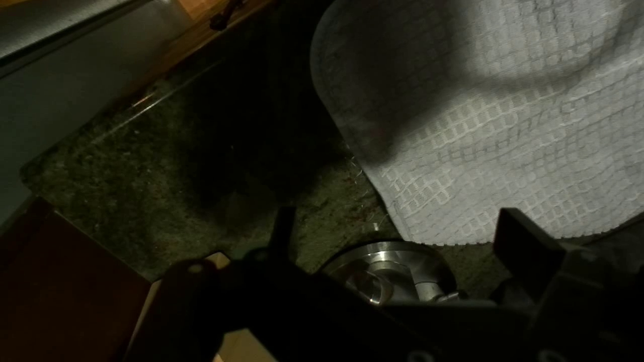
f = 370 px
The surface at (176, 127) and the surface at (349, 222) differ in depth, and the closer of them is the surface at (176, 127).
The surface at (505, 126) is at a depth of 36.5 centimetres.
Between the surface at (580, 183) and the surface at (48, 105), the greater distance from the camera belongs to the surface at (48, 105).
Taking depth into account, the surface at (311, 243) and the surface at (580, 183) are 31.2 centimetres apart.
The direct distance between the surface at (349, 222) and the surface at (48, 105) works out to 43.6 centimetres.
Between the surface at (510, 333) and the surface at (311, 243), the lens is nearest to the surface at (510, 333).
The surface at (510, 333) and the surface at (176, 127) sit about 33.5 centimetres from each other.
